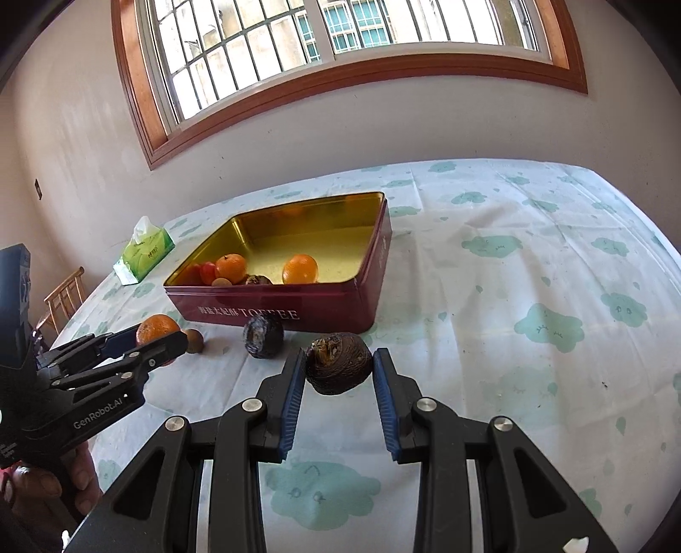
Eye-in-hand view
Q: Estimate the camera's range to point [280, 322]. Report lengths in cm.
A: 20.7 cm
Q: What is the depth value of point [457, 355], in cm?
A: 16.6 cm
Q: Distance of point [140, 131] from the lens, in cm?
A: 66.4 cm
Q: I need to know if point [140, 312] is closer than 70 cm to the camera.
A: yes
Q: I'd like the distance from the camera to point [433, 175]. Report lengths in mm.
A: 464 mm
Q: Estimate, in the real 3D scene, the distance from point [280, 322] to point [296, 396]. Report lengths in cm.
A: 12.2 cm
